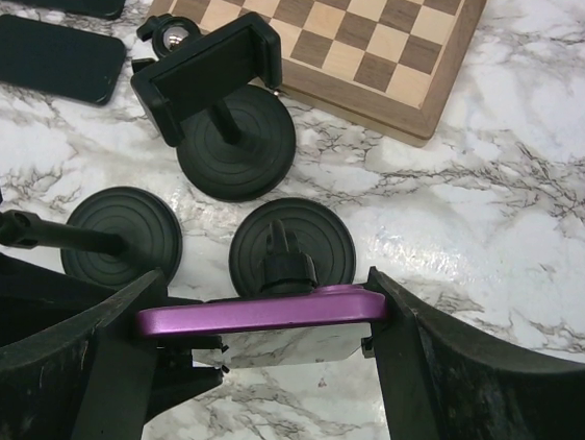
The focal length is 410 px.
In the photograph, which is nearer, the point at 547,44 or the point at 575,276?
the point at 575,276

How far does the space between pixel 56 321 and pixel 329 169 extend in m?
0.279

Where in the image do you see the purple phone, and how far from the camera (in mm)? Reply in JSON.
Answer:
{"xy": [260, 312], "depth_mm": 105}

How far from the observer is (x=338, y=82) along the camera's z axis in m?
0.367

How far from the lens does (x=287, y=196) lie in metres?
0.379

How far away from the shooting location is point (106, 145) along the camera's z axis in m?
0.396

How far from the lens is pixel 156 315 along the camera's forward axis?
107 mm

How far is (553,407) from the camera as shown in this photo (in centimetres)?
4.8

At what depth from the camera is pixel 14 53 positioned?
16.14 inches

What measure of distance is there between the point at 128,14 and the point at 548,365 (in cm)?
46.9

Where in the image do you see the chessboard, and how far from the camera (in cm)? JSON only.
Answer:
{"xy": [364, 39], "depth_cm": 37.1}

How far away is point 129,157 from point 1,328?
282 mm

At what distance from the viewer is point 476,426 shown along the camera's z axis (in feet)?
0.212

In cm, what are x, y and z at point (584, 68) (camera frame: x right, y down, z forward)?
(27.0, -14.0, 38.3)

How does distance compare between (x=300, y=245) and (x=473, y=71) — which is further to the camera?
(x=473, y=71)

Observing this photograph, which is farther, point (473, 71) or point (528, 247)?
point (473, 71)

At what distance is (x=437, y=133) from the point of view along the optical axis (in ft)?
1.248

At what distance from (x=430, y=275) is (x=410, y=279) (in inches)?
0.70

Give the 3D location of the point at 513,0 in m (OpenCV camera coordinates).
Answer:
(0.212, -0.210, 0.396)
